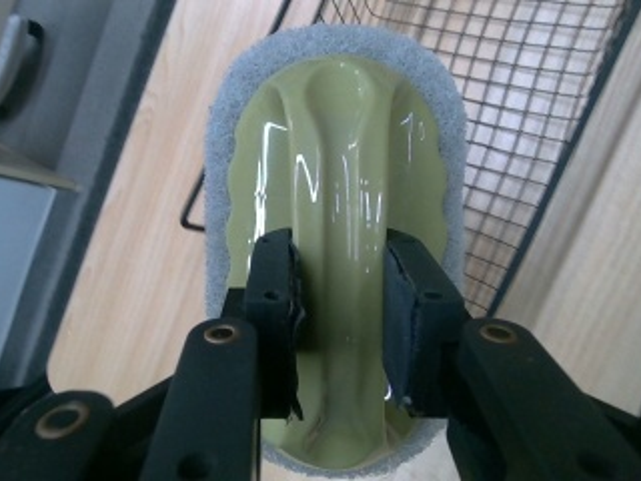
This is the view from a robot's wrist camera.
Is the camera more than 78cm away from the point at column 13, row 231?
yes

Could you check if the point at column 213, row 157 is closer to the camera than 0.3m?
yes

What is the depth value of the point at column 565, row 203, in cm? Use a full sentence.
Along the camera's viewing axis, the point at column 565, row 203 is 25.4cm out.

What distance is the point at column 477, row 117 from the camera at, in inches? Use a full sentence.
The point at column 477, row 117 is at a depth of 10.9in.

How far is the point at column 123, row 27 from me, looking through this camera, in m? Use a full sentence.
The point at column 123, row 27 has a depth from the camera of 1.323m.

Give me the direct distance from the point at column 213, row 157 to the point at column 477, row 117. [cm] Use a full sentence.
Measured in 3D, the distance from the point at column 213, row 157 to the point at column 477, row 117 is 20.2cm.

